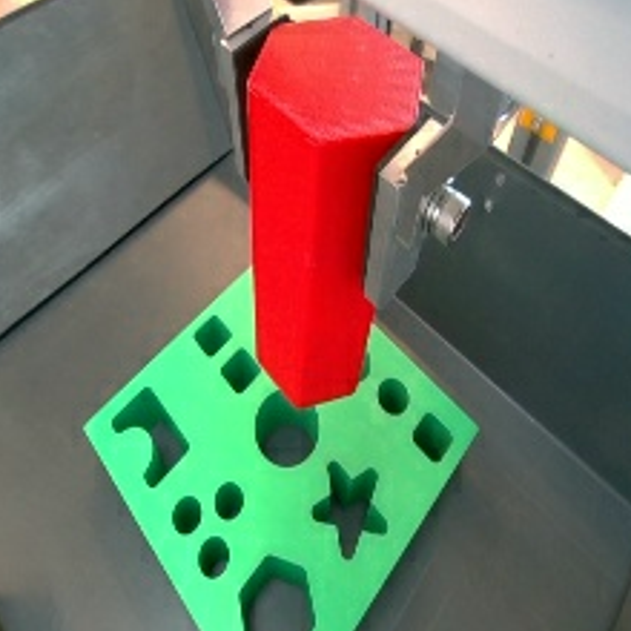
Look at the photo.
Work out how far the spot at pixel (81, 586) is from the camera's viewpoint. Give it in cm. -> Approximately 34.3 cm
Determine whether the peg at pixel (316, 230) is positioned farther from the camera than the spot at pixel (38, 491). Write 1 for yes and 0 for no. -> 0
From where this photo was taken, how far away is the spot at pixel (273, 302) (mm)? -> Approximately 152 mm
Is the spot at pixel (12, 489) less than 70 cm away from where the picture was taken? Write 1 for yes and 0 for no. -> 1
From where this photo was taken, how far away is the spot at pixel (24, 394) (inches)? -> Approximately 16.4 in
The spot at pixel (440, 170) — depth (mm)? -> Approximately 107 mm
